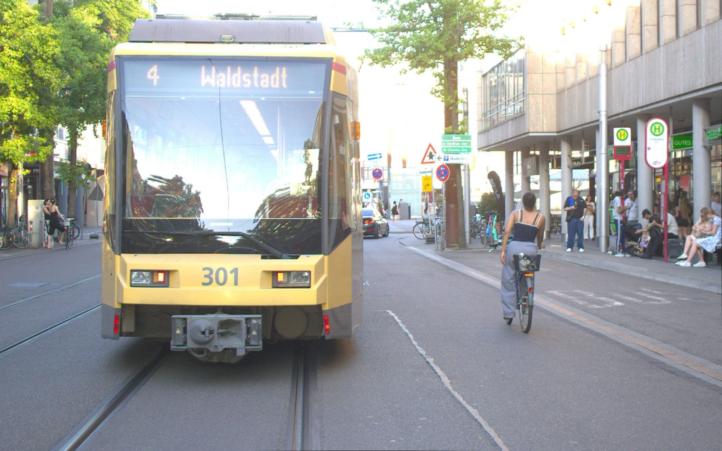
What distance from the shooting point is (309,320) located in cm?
1130

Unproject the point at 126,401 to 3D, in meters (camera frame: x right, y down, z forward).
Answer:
(-1.86, 1.43, 10.32)

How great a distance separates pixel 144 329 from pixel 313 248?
1.87 m

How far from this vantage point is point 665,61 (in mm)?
32945

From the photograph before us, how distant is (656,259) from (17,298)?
16929 mm

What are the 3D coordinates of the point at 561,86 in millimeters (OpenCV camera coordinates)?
(7190, -4735, 45555)

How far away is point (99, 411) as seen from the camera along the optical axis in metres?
9.68

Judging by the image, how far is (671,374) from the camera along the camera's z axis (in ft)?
40.4

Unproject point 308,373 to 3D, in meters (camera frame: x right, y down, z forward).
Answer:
(-0.43, 1.32, 11.25)

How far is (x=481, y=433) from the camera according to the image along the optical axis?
345 inches

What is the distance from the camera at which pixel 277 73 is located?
1141 cm

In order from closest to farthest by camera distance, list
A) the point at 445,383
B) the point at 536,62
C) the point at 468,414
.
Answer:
1. the point at 468,414
2. the point at 445,383
3. the point at 536,62

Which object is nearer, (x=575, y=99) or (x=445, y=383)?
(x=445, y=383)

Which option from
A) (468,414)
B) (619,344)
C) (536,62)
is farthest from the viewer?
(536,62)

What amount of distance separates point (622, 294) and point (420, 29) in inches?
902

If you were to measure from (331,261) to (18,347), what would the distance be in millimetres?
4928

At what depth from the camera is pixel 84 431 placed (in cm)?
887

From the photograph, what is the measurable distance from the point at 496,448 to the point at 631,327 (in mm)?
9024

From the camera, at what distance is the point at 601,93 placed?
40319mm

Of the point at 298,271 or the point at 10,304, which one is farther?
the point at 10,304

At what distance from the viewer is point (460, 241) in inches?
1806

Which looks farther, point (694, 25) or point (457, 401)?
point (694, 25)

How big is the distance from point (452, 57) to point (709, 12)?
12372 mm
